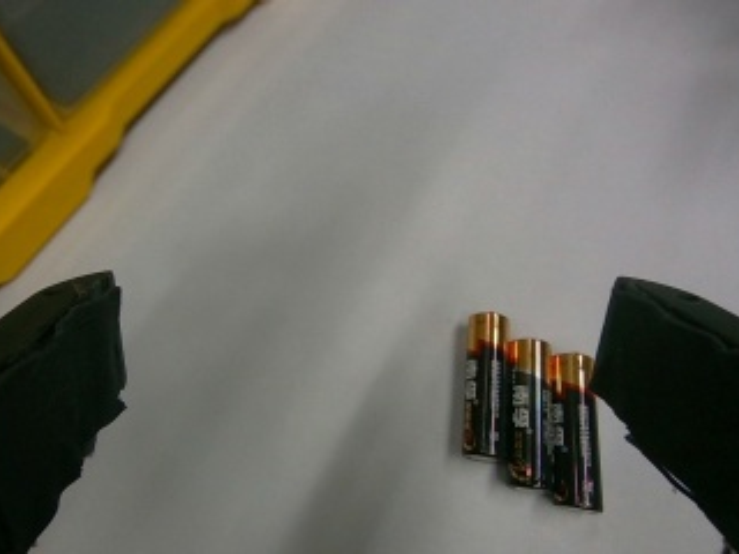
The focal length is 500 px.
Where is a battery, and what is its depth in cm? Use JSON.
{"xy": [486, 324], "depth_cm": 17.7}
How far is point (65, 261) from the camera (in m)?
0.205
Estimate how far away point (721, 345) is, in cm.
6.8
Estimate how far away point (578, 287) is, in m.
0.191
